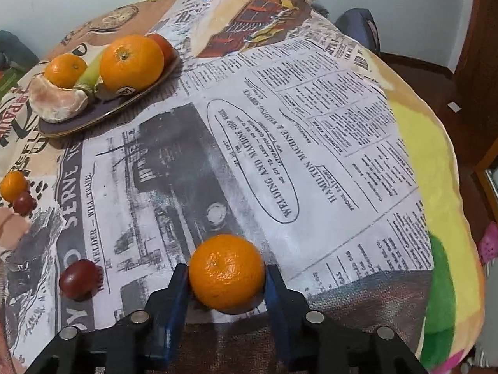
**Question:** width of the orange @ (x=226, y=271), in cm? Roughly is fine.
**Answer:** 4 centimetres

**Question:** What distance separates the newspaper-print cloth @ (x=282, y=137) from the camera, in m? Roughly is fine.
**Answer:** 0.16 metres

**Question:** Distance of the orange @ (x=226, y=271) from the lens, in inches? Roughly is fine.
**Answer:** 4 inches

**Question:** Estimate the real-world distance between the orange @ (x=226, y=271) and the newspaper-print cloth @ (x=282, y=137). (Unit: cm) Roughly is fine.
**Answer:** 11 centimetres

